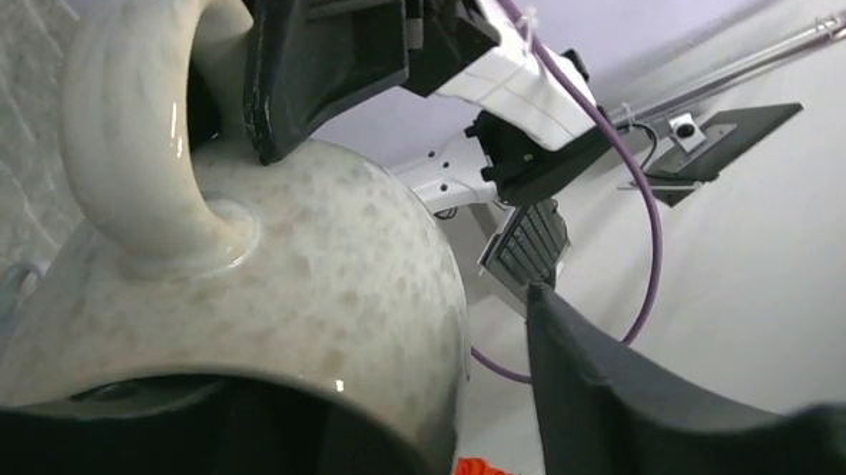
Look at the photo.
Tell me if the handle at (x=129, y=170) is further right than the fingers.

no

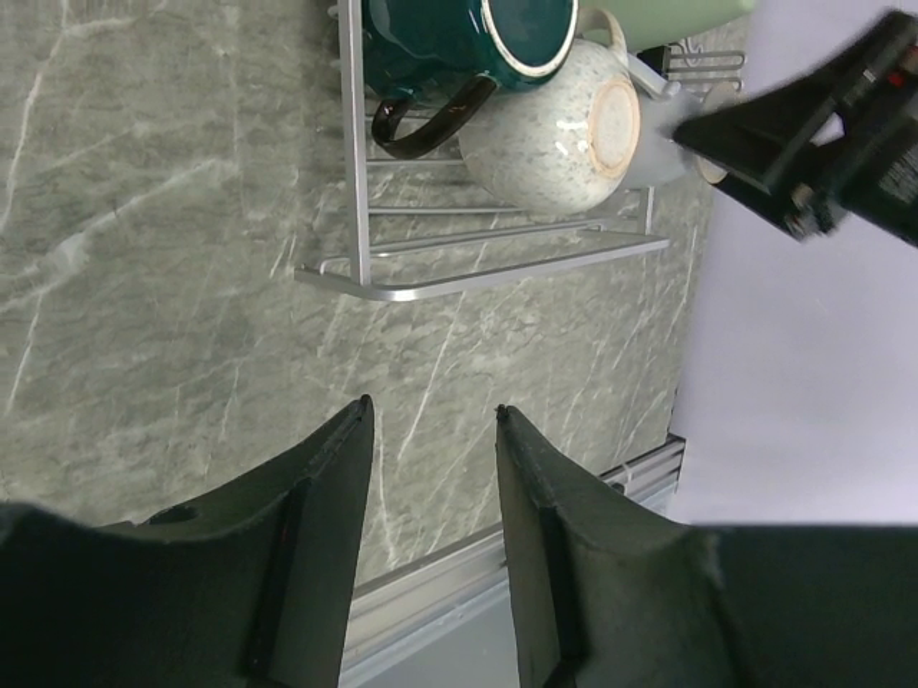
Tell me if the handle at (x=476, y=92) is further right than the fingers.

yes

